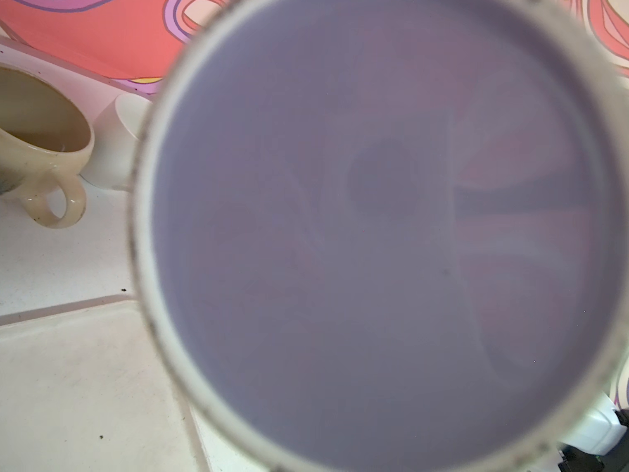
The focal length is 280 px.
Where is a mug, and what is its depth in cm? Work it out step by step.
Pixel: (118, 123)
Edge pixels: (102, 188), (127, 93)
Span in the image = √((127 - 102)² + (188 - 93)²) = 98 px
True span ≈ 11.6 cm
Depth = focal length · true span / span in the image = 280 · 11.6 / 98 = 33.1 cm
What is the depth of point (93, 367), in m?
0.264
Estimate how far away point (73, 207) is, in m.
0.253
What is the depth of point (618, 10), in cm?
55.9
